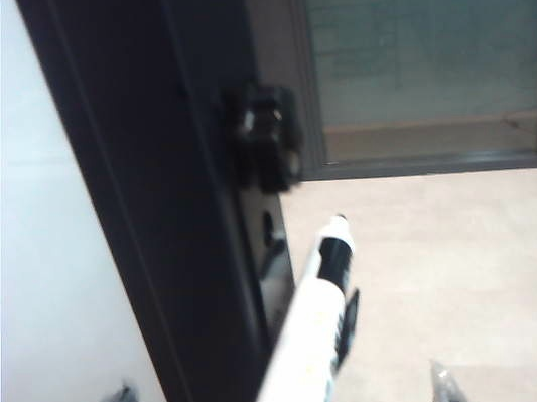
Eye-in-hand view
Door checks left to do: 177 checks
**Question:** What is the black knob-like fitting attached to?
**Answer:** the dark upright frame

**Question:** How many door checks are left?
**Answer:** There are 177 door checks left to do.

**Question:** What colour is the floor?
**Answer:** The floor is light beige.

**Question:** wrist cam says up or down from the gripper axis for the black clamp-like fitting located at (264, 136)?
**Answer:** up

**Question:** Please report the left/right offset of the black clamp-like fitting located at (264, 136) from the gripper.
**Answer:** left by 0.4 cm

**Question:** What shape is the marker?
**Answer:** long and cylindrical

